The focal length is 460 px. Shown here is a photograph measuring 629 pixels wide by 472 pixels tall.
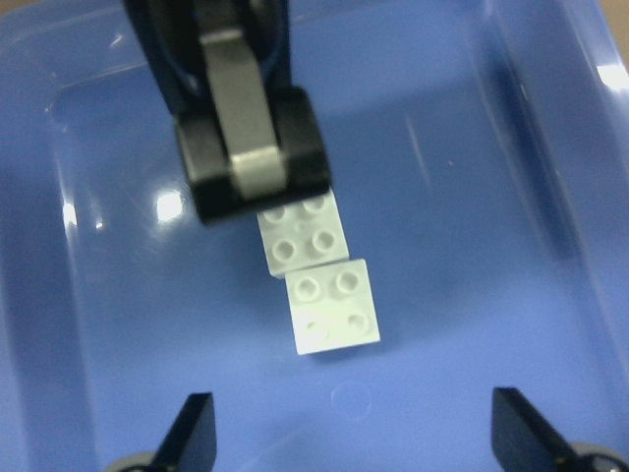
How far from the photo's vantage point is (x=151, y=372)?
0.20 m

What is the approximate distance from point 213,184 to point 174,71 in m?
0.03

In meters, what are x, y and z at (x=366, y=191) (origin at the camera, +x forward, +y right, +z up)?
(0.201, 0.022, 0.020)

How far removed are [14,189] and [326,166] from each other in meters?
0.17

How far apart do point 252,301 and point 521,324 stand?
11.2 cm

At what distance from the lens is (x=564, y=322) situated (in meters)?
0.18

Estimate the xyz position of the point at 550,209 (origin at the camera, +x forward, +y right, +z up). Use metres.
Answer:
(0.194, 0.099, 0.011)

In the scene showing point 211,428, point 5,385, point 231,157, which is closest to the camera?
point 231,157

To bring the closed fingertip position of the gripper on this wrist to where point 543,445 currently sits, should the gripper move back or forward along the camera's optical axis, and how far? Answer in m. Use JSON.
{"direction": "back", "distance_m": 0.048}

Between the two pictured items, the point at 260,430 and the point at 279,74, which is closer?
the point at 279,74

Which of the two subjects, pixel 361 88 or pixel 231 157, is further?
pixel 361 88

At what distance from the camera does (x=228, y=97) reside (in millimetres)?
84

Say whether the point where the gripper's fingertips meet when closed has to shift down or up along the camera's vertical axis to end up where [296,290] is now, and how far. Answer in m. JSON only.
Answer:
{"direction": "up", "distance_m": 0.037}

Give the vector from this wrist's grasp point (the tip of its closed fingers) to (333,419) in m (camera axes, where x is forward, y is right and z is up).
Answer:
(0.026, -0.005, -0.017)

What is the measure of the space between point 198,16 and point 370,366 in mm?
148

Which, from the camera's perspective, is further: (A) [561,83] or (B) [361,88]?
(B) [361,88]

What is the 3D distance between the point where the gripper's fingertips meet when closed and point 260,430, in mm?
49

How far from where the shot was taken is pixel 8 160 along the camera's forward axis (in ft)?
0.65

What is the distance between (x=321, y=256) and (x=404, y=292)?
4.2cm

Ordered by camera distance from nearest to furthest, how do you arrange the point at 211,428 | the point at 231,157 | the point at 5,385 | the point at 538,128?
the point at 231,157
the point at 211,428
the point at 5,385
the point at 538,128

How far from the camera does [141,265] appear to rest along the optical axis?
0.20m

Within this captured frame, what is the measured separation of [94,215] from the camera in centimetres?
20.9

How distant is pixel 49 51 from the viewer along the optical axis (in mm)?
205

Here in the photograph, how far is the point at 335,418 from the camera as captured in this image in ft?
0.61

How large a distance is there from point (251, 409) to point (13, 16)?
0.20 m

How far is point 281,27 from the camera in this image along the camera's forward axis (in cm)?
9.4

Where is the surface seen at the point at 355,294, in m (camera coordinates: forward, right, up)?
(0.173, 0.015, -0.022)
